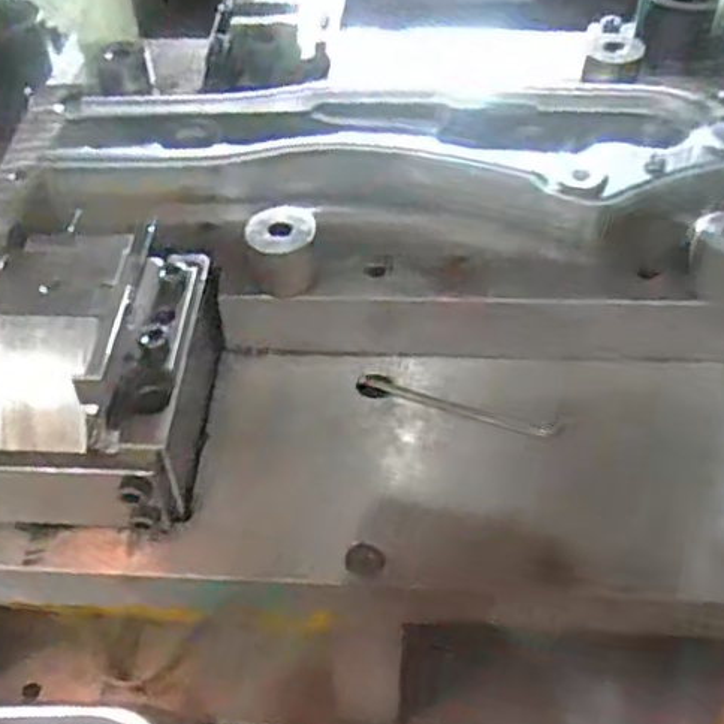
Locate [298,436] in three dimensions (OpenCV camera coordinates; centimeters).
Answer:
(-3.8, 4.5, 53.6)

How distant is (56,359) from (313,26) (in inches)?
14.81

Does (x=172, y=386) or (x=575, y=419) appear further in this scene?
(x=575, y=419)

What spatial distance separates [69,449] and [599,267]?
316 mm

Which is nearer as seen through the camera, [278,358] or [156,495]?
[156,495]

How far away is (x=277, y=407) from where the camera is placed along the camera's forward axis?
0.54m

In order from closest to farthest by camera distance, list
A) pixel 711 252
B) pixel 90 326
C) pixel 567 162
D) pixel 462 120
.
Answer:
1. pixel 90 326
2. pixel 711 252
3. pixel 567 162
4. pixel 462 120

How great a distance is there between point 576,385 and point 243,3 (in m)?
0.40

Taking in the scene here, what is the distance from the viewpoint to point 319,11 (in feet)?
2.33

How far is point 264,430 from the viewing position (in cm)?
53.5

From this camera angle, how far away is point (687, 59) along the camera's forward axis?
738 mm

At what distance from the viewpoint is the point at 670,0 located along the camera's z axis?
0.72m

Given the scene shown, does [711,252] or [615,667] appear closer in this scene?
[711,252]

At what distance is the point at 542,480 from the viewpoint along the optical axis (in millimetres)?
513

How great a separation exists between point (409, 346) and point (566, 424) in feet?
0.34

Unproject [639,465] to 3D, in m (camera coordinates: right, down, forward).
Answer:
(0.153, 0.058, 0.502)

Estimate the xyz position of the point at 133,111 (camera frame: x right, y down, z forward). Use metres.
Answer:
(-0.162, -0.177, 0.638)

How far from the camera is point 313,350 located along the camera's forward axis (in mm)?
544

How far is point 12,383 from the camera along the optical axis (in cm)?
44.4

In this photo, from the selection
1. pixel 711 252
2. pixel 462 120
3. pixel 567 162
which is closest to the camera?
pixel 711 252

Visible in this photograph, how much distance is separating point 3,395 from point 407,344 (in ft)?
0.76

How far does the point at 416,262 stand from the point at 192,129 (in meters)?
0.19

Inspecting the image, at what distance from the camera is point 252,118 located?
62.5 centimetres
